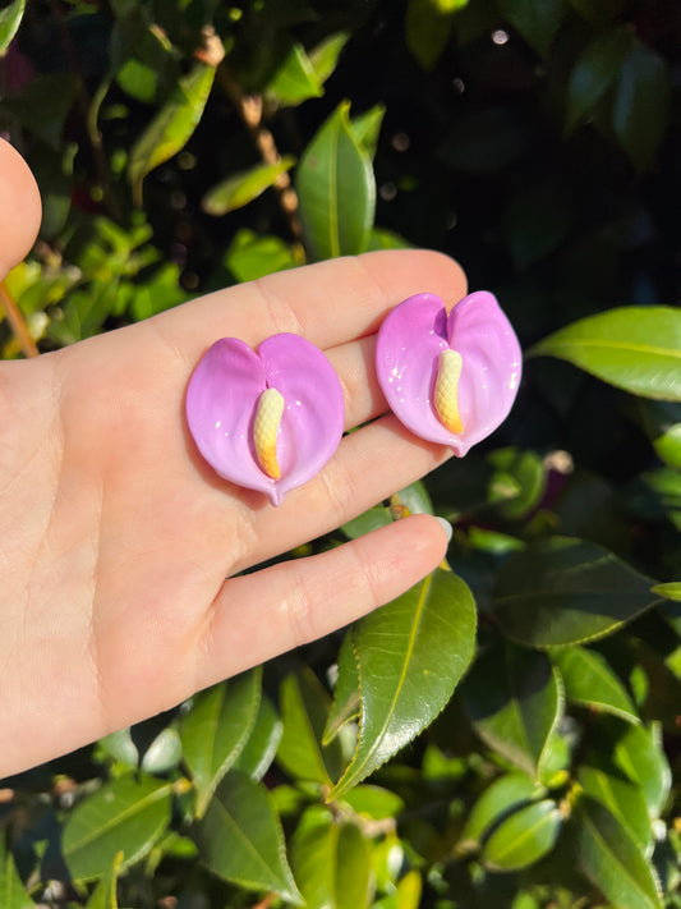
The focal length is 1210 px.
Operator: Tell me the distance from the viewpoint to the curved yellow center at pixel [268, 431]. I need it in inches. Round it. Tell me briefly.
Robot: Close to 11 inches.
Operator: What's the distance from my viewpoint to the point at [386, 163] in inches? Round it. Tell me briefly.
Robot: Somewhere near 13 inches.
Operator: Need depth of the pink flower earring at pixel [266, 412] from the camera. I need it in inches. Round it. Tell me briefly.
Robot: Looks like 11 inches.
Operator: Estimate the camera's range to the point at [327, 18]. I need it in inches. Round it. Tell me briefly.
Robot: About 11 inches.
Operator: Tell me if the point at [32, 513] is beyond 7 inches from the camera. (Y/N)
Robot: Y
